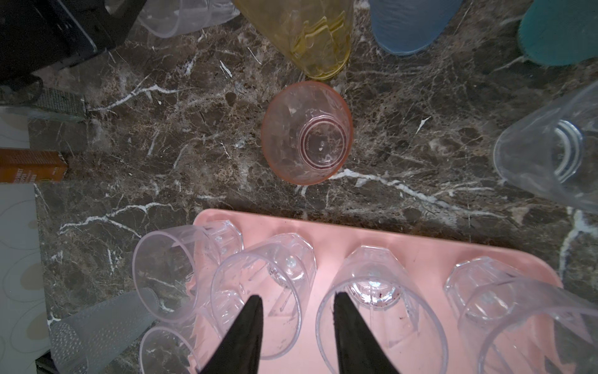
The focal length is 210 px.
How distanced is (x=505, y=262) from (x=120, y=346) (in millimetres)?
451

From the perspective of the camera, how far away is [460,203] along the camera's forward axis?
0.651 ft

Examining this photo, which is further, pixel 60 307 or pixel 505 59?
pixel 60 307

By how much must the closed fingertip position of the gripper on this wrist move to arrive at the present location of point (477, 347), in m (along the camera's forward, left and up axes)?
(0.031, -0.108, -0.040)

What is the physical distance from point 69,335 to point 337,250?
0.333 meters

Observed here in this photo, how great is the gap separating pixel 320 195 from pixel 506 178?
0.559ft

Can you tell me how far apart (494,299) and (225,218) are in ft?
0.870

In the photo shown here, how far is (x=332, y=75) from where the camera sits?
221 mm

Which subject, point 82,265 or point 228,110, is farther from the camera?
point 82,265

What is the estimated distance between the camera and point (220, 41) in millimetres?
267

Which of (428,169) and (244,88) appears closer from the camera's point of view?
(428,169)

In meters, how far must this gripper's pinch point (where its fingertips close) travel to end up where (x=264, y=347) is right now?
0.111

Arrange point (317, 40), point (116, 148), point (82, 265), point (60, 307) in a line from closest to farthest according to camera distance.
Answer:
1. point (317, 40)
2. point (116, 148)
3. point (82, 265)
4. point (60, 307)

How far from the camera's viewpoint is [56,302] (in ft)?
1.424

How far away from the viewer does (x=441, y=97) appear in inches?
7.76

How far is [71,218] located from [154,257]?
32.6 centimetres

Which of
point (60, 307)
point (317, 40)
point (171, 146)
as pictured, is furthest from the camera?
point (60, 307)

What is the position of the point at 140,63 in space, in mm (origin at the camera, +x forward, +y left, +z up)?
(312, 235, 169)

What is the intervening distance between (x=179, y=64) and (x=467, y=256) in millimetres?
401

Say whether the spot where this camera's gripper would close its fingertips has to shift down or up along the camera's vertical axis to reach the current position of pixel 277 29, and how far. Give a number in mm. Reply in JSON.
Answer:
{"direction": "up", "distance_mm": 141}

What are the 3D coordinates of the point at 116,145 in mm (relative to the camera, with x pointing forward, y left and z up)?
(342, 298, 61)

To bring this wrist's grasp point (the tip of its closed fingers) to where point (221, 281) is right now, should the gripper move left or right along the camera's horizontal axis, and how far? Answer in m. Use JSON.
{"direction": "left", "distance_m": 0.068}

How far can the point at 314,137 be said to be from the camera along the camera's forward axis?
0.774ft

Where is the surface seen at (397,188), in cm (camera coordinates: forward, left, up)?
(21.5, -10.1, -0.3)

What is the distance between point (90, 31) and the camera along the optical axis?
14.7 centimetres

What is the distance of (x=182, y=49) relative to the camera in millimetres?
286

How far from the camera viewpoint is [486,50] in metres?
0.184
